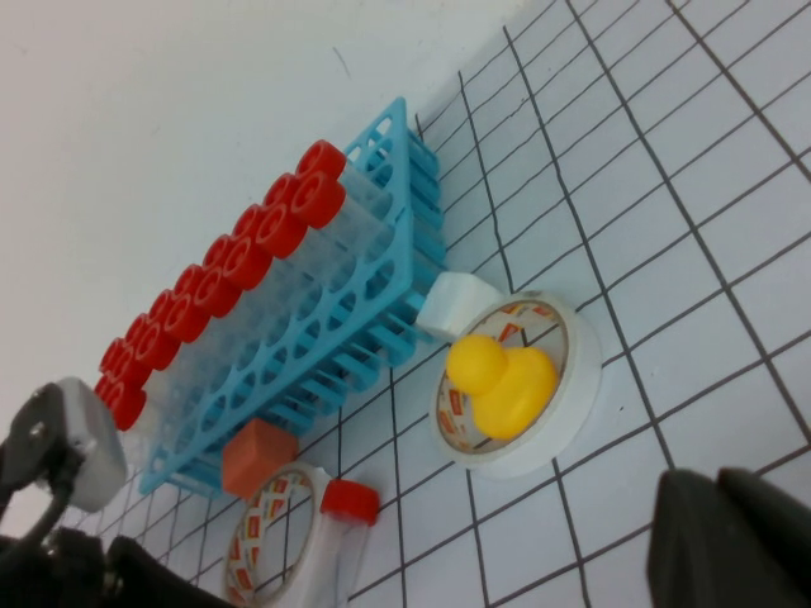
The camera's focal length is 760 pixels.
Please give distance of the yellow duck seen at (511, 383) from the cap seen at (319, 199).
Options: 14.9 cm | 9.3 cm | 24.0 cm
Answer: 14.9 cm
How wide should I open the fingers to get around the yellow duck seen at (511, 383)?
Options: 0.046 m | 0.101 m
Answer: 0.046 m
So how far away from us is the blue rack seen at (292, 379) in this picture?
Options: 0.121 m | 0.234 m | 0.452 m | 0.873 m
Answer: 0.452 m
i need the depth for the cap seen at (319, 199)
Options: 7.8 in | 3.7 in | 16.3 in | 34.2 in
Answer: 16.3 in
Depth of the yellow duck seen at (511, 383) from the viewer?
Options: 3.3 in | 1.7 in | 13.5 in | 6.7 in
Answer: 13.5 in
